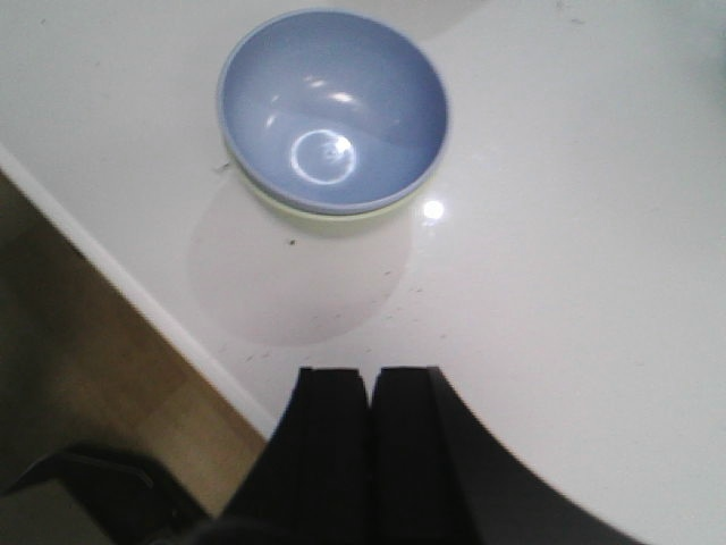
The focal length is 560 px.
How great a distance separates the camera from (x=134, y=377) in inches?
41.02

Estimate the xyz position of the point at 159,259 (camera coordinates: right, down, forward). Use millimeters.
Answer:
(-125, 0, 350)

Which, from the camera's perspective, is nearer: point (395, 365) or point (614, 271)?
point (395, 365)

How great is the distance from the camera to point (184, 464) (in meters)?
0.98

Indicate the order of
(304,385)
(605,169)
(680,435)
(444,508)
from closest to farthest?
(444,508) → (304,385) → (680,435) → (605,169)

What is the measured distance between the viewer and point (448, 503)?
8.1 centimetres

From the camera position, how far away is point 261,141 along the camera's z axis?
35.1 centimetres

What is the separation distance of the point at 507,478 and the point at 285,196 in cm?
23.4

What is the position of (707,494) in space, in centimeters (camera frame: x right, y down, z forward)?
(19.2, 13.0, 31.1)

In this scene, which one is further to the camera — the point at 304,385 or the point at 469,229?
the point at 469,229

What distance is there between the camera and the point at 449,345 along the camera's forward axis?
33.9cm

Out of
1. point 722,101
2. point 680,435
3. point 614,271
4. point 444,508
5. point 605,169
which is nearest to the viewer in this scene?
point 444,508

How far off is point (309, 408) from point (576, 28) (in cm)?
47.2

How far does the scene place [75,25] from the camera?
0.43 metres

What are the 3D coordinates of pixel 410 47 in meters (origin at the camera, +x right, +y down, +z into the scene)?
(0.031, -0.130, 0.345)

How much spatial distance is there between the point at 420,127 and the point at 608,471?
0.746 ft

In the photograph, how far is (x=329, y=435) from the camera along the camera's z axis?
0.09 m

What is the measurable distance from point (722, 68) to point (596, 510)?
0.37 m

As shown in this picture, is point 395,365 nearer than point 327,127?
Yes

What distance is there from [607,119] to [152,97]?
0.34 m

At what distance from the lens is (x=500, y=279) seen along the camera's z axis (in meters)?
0.36

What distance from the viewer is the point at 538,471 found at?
0.31m
